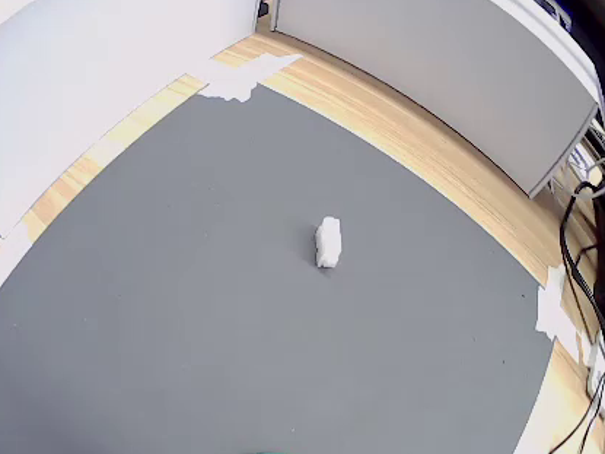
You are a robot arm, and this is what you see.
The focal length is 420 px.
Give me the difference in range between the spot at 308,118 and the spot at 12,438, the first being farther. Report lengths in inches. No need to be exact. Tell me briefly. That's about 7 inches.
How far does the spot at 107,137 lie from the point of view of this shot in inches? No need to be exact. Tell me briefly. That's 12 inches.
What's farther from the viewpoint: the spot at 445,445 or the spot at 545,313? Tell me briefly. The spot at 545,313 is the more distant one.
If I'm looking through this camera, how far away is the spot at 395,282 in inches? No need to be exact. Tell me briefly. It's about 11 inches away.
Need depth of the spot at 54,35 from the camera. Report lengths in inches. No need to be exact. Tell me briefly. I'd estimate 7 inches.
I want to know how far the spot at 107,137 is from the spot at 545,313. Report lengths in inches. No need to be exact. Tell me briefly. It comes to 16 inches.
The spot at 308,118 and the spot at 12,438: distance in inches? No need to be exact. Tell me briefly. My estimate is 14 inches.
